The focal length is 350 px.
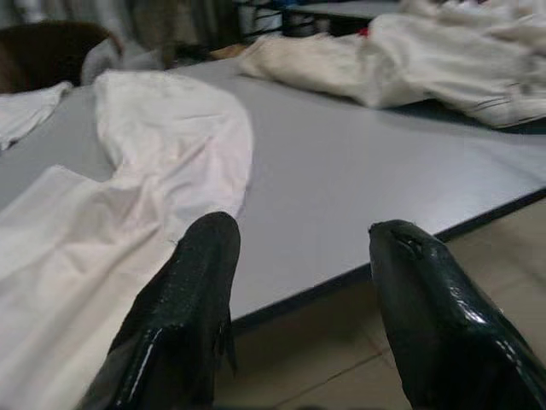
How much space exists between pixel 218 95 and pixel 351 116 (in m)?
0.213

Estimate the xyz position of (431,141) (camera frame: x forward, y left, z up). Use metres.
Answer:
(0.380, -0.172, 0.073)

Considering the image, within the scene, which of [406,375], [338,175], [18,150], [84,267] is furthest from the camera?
[18,150]

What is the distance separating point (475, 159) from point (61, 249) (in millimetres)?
371

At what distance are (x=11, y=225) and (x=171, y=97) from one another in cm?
34.5

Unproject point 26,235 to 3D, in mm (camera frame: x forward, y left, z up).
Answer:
(233, 169, -19)

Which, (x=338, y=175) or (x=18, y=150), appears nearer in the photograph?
(x=338, y=175)

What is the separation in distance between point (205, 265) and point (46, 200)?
0.238m

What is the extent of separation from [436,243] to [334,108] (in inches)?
16.76

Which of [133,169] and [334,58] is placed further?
[334,58]

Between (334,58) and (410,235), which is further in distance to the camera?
(334,58)

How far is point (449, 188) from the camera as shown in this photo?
0.310 meters

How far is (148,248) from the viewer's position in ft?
0.838

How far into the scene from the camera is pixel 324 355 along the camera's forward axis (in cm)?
90.8

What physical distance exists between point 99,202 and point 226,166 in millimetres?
135

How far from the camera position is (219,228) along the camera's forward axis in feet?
0.285

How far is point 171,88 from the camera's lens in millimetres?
566

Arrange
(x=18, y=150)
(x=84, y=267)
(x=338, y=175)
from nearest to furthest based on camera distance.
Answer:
(x=84, y=267), (x=338, y=175), (x=18, y=150)

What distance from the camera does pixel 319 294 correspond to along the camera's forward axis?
0.234 m

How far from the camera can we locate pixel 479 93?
15.28 inches

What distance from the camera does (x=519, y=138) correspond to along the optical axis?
0.366 meters

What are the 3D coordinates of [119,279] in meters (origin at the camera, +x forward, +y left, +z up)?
(0.235, 0.106, -0.049)

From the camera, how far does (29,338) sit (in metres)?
0.197
